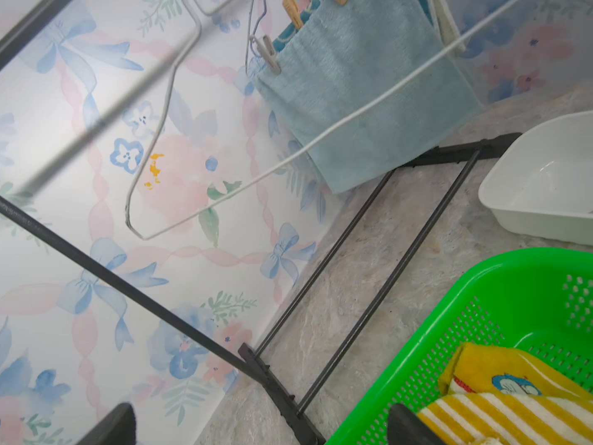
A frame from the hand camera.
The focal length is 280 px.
Prompt: Is the gripper going to be short of the green plastic basket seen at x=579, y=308 even after moving 300 mm in the direction it points? True or false?
Response: False.

Prompt: The green plastic basket left of the gripper? True or false?
Response: False.

